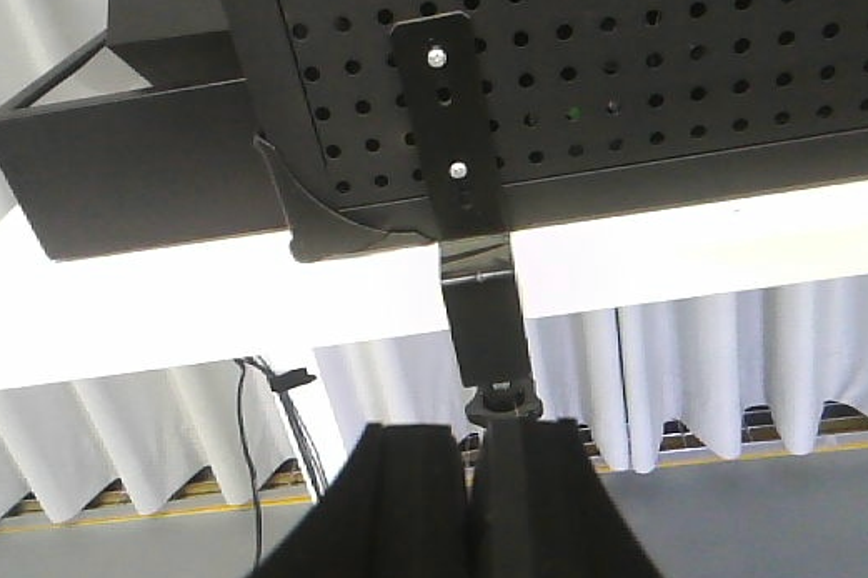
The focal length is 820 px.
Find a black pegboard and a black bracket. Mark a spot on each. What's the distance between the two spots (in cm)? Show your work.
Black pegboard: pixel (648, 34), depth ≈ 30.7 cm
Black bracket: pixel (434, 47), depth ≈ 30.7 cm
Gap across the image ≈ 8.0 cm
Depth gap = 30.7 − 30.7 = 0.0 cm
Distance = √(gap across the image² + depth gap²) = √(8.0² + 0.0²) = 8.0 cm
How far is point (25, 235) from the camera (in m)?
0.434
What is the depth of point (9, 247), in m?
0.427
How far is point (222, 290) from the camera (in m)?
0.359
